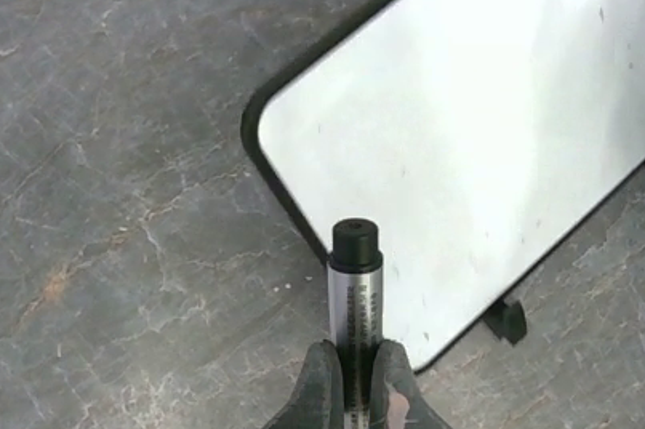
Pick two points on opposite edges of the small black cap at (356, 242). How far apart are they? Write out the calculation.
True span ≈ 1.0 cm
Opposite edges: (356, 218), (356, 271)
Span in pixels = 271 - 218 = 53 px
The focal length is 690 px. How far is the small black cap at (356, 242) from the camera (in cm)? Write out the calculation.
Distance from the camera = focal length * true span / span in pixels = 690 * 1.0 / 53 = 13.0 cm
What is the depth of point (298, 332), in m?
0.42
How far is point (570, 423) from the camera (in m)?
0.44
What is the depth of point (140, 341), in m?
0.40
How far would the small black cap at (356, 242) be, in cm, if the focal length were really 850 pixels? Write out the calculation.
Distance from the camera = focal length * true span / span in pixels = 850 * 1.0 / 53 = 16.0 cm
